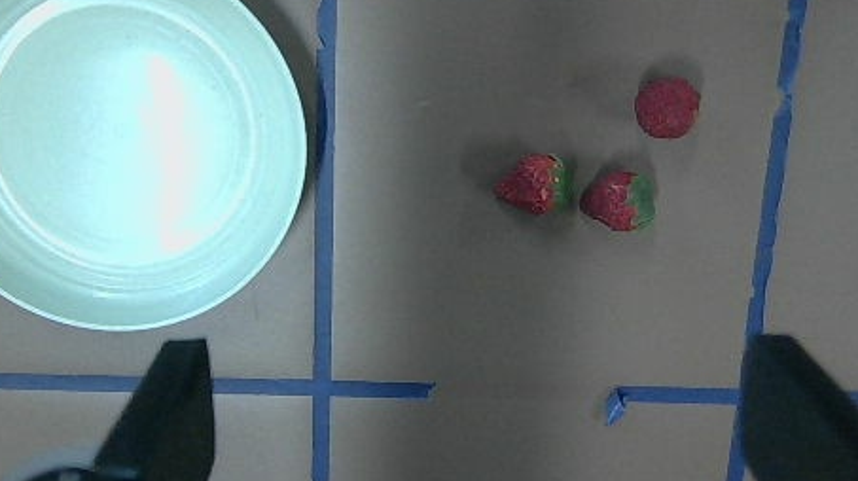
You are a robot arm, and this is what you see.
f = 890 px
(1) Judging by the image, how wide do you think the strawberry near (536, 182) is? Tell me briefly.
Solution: About 0.031 meters.
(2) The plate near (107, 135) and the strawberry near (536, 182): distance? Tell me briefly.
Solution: Around 0.219 meters.
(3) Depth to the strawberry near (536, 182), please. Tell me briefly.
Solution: It's about 0.437 meters away.
